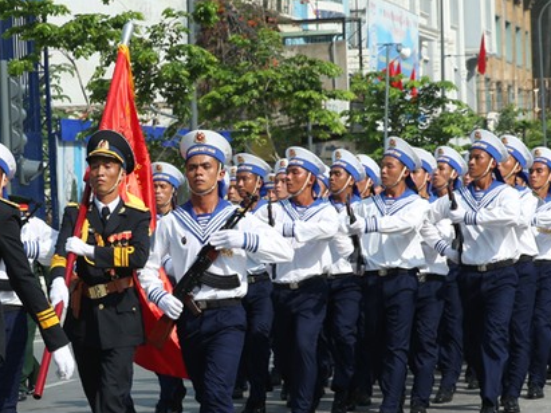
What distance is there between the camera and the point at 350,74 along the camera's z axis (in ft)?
157

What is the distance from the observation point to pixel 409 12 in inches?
2462

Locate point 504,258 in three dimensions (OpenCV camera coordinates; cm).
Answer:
(170, 38, 1309)

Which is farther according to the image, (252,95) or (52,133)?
(52,133)

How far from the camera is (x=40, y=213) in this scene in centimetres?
3142

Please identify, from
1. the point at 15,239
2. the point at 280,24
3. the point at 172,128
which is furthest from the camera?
the point at 280,24

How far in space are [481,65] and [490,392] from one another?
191 feet

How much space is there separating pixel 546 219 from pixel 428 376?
225 centimetres

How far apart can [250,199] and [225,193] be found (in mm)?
2245

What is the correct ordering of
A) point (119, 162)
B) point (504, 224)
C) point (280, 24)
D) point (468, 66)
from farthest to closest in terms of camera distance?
point (468, 66)
point (280, 24)
point (504, 224)
point (119, 162)

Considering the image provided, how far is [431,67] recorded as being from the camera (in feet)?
221

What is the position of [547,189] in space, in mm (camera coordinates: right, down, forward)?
(2439, -150, 15871)

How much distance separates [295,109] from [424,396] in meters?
21.4

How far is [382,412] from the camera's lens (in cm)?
1241

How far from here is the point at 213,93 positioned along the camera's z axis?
3307cm

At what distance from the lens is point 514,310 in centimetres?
1350

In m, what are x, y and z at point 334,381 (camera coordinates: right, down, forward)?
(0.45, 1.34, 13.53)

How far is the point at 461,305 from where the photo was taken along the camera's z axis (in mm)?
14320

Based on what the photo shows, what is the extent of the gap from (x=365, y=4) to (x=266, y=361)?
43.2 metres

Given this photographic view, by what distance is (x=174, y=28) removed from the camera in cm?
2902

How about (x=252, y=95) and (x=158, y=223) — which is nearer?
(x=158, y=223)

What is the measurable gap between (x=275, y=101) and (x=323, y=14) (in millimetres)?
18621

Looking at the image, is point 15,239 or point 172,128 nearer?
point 15,239
